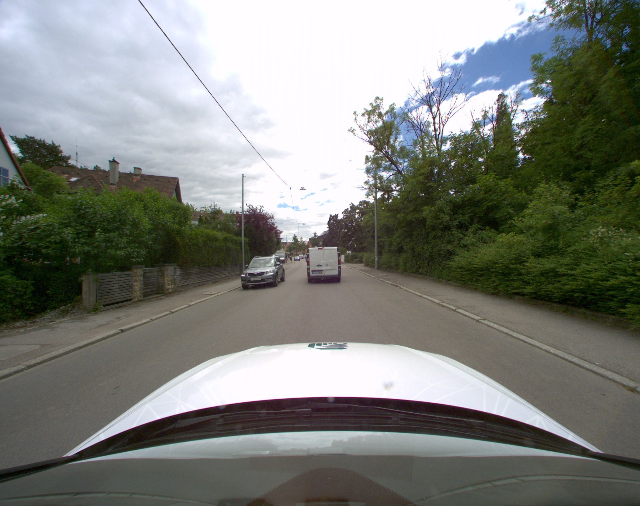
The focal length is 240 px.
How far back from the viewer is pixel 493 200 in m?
10.0

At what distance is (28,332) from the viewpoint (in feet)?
16.3

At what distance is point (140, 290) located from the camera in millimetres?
8480

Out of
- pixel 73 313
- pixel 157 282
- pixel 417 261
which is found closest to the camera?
pixel 73 313

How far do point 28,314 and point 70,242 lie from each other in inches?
79.2

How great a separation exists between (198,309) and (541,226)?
9.78 meters

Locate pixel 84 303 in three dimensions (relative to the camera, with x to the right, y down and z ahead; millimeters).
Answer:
(-6623, 1416, 6597)

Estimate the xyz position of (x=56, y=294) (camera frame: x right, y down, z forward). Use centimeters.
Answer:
(-730, 115, 653)

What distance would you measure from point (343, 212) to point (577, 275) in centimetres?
4037

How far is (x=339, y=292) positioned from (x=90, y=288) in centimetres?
767

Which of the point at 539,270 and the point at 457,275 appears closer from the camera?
the point at 539,270

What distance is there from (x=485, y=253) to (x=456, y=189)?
4.73 meters

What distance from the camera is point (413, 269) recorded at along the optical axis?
14687 mm

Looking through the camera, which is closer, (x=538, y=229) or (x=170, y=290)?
(x=538, y=229)

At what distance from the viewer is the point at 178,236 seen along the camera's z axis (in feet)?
36.3

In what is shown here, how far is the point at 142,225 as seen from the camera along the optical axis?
8322 mm

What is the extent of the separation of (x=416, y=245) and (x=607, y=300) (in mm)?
9390

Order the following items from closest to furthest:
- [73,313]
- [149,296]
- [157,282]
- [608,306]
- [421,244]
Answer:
1. [608,306]
2. [73,313]
3. [149,296]
4. [157,282]
5. [421,244]

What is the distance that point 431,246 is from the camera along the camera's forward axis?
40.6 ft

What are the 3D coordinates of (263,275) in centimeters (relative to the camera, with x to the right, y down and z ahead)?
(-306, 117, 1207)

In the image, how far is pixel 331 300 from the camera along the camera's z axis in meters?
7.70

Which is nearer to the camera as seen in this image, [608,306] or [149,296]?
[608,306]

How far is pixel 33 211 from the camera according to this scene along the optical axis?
727 cm
